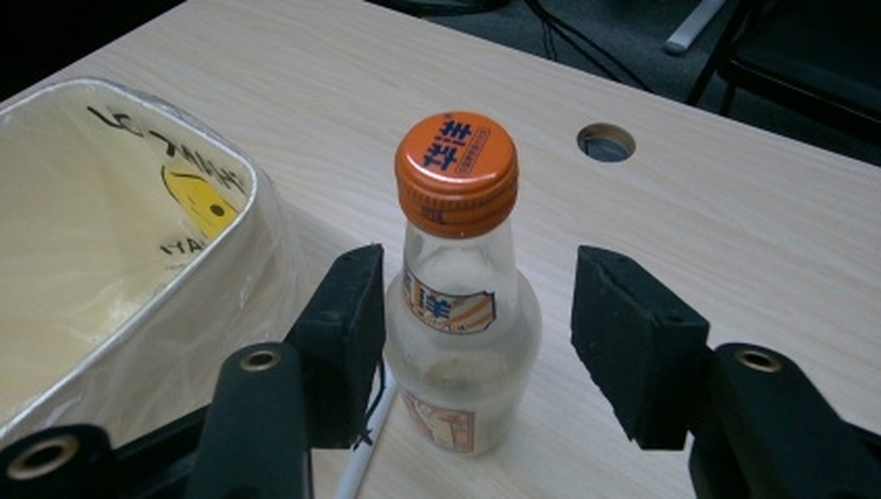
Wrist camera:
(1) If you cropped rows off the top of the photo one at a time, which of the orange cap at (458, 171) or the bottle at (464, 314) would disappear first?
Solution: The orange cap
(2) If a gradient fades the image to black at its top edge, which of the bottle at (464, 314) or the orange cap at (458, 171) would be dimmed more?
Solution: The orange cap
